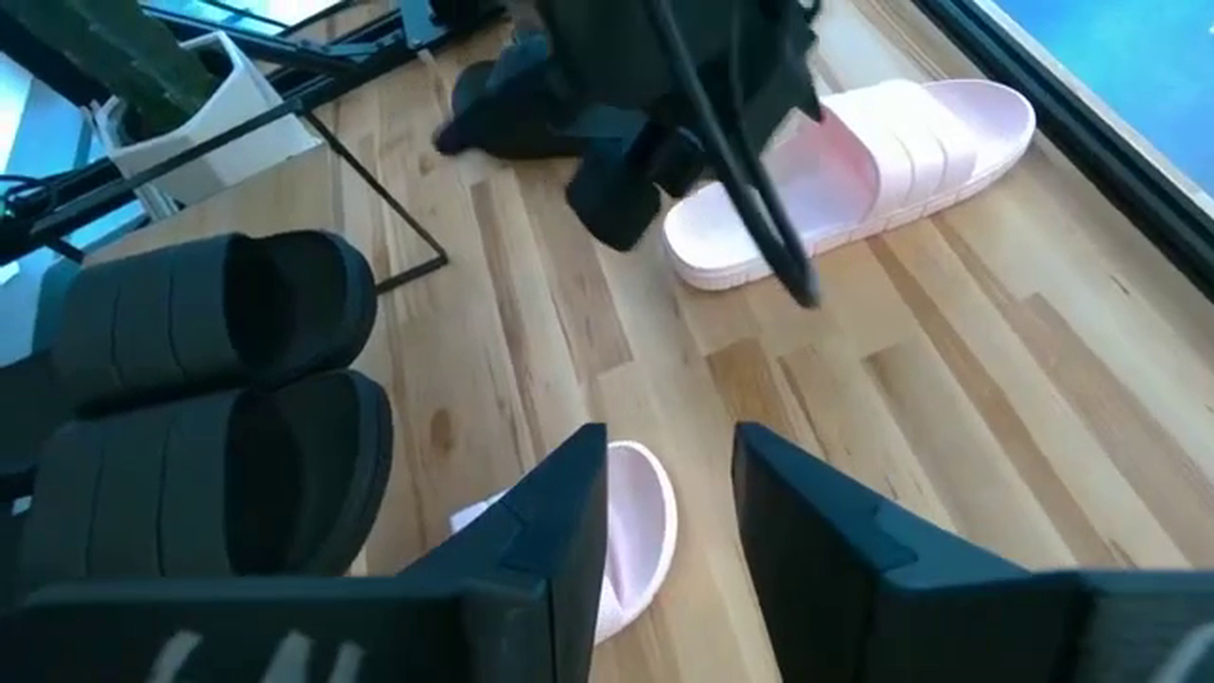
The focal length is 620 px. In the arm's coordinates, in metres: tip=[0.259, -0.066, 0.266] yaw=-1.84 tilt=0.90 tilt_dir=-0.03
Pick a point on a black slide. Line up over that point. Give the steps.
Black slide: at (220, 312)
Spot straight below the gripper: (783, 608)
Gap right in the image ≈ -0.228 m
Gap up in the image ≈ 0.112 m
Image right, in the arm's axes = (cos(yaw), sin(yaw)) = (cos(-1.84), sin(-1.84)) = (-0.266, -0.964)
Image up, in the arm's axes = (-sin(yaw), cos(yaw)) = (0.964, -0.266)
Move = gap right × image right + gap up × image up = -0.228 × (-0.266, -0.964) + 0.112 × (0.964, -0.266) = (0.169, 0.190) m
Target = tip + move = (0.259, -0.066) + (0.169, 0.190) = (0.428, 0.124) m
Distance to move = √(0.169² + 0.190²) = 0.254 m
Already lined up (within 0.02 m)? 0.254 ≥ 0.02, so no
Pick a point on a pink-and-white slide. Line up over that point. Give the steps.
Pink-and-white slide: at (642, 511)
Spot straight below the gripper: (783, 608)
Gap right in the image ≈ -0.081 m
Gap up in the image ≈ 0.059 m
Image right, in the arm's axes = (cos(yaw), sin(yaw)) = (cos(-1.84), sin(-1.84)) = (-0.266, -0.964)
Image up, in the arm's axes = (-sin(yaw), cos(yaw)) = (0.964, -0.266)
Move = gap right × image right + gap up × image up = -0.081 × (-0.266, -0.964) + 0.059 × (0.964, -0.266) = (0.078, 0.062) m
Target = tip + move = (0.259, -0.066) + (0.078, 0.062) = (0.337, -0.004) m
Distance to move = √(0.078² + 0.062²) = 0.100 m
Already lined up (within 0.02 m)? 0.100 ≥ 0.02, so no
